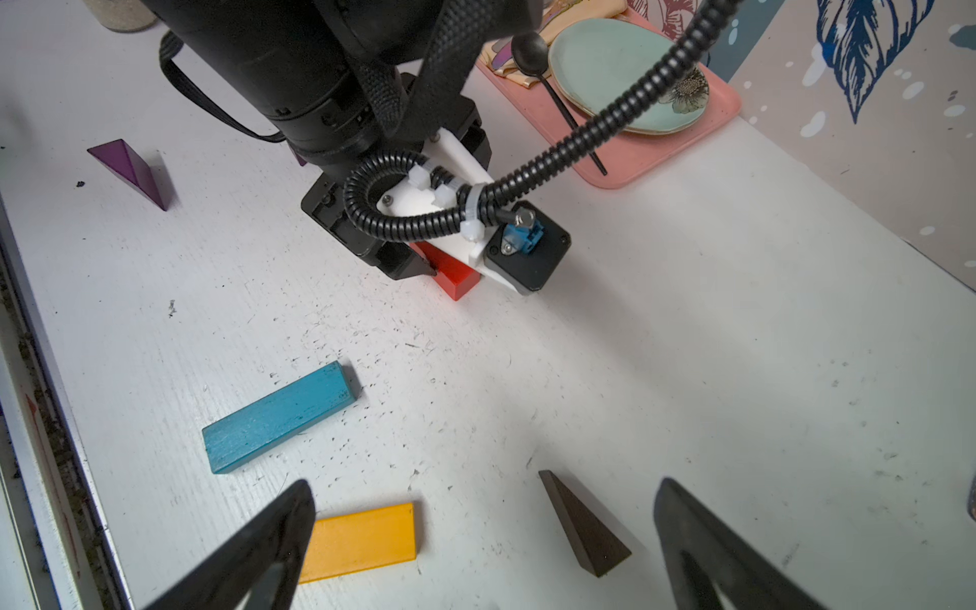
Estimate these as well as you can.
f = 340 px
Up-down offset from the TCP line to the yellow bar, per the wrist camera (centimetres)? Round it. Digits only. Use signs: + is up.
-13
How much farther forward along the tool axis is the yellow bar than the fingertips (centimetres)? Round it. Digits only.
6
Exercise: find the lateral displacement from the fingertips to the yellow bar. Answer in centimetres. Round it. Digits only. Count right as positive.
-7
